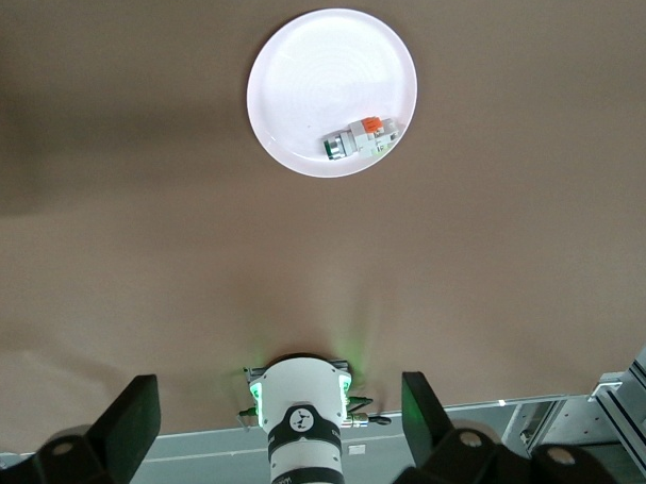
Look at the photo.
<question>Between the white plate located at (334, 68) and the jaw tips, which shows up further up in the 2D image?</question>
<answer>the white plate located at (334, 68)</answer>
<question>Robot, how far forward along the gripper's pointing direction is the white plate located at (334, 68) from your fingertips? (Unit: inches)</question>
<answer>11.8 inches</answer>
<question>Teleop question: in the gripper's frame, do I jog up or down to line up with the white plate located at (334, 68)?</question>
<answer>up</answer>
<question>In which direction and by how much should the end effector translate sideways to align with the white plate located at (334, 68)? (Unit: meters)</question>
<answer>0.042 meters right</answer>
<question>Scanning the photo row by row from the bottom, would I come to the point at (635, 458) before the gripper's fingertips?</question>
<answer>yes</answer>
